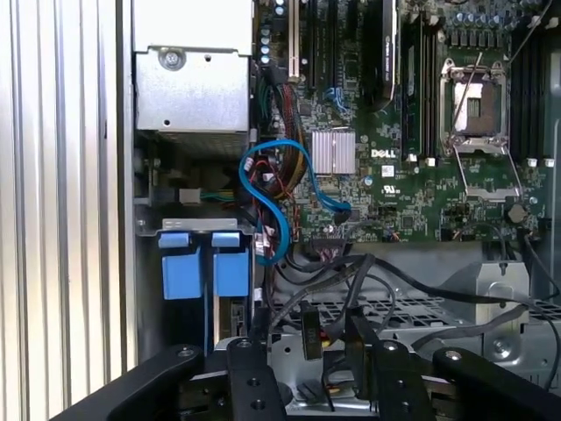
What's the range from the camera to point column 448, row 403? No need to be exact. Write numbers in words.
Ten centimetres
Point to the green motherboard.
column 413, row 184
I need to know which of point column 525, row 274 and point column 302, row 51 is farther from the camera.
Point column 302, row 51
